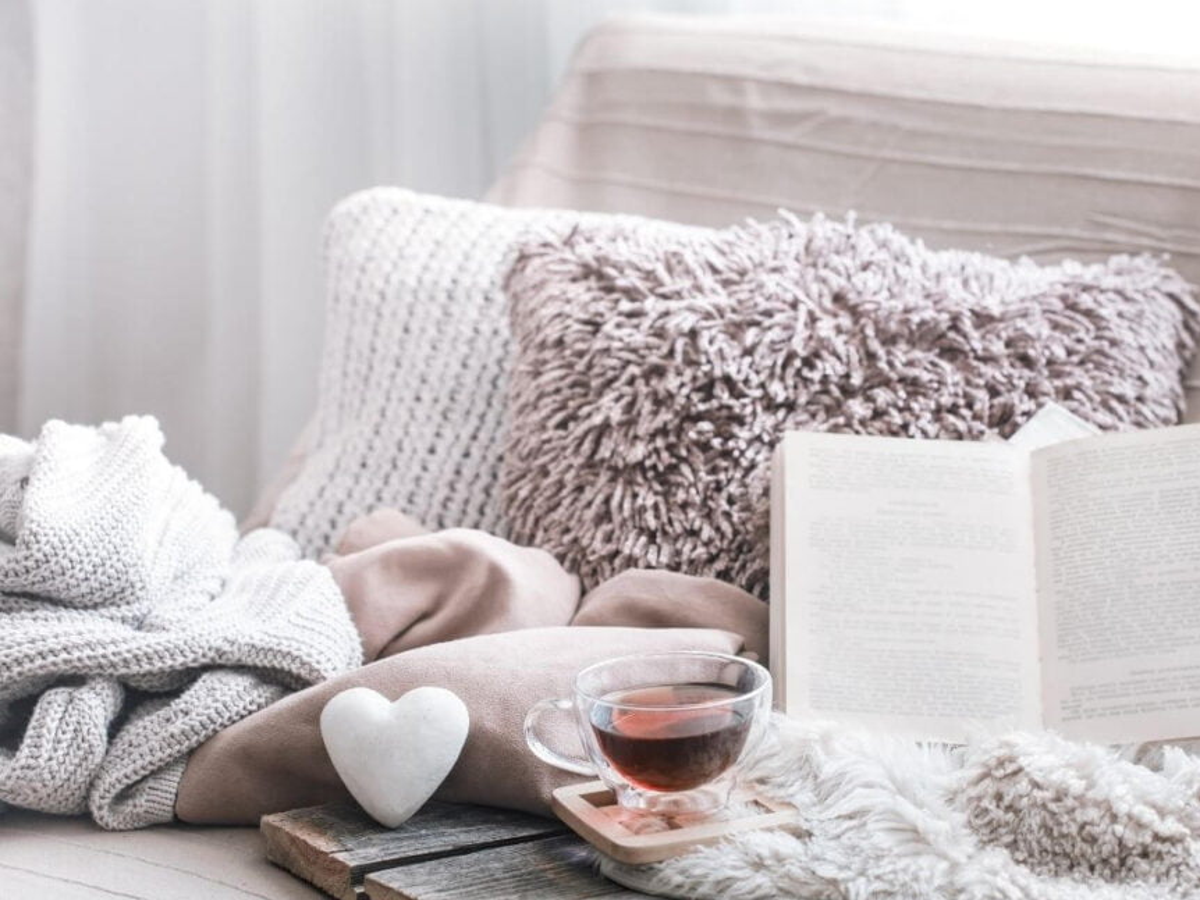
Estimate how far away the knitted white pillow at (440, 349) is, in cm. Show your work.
Endpoints: (392, 187), (316, 556)
Actual size ≈ 25.2 cm
Apparent size = √((392 - 316)² + (556 - 187)²) = 377 px
Focal length ≈ 2990 px
Distance from the camera = focal length × actual size / apparent size = 2990 × 25.2 / 377 = 199.9 cm
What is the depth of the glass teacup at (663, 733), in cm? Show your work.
Endpoints: (523, 727), (766, 727)
Actual size ≈ 12.5 cm
Apparent size = 766 - 523 = 243 px
Distance from the camera = focal length × actual size / apparent size = 2990 × 12.5 / 243 = 153.8 cm
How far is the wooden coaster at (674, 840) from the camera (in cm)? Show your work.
Endpoints: (552, 804), (799, 824)
Actual size ≈ 12.6 cm
Apparent size = √((799 - 552)² + (824 - 804)²) = 248 px
Distance from the camera = focal length × actual size / apparent size = 2990 × 12.6 / 248 = 151.9 cm
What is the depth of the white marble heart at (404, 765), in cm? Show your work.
Endpoints: (319, 727), (470, 727)
Actual size ≈ 8.0 cm
Apparent size = 470 - 319 = 151 px
Distance from the camera = focal length × actual size / apparent size = 2990 × 8.0 / 151 = 158.4 cm
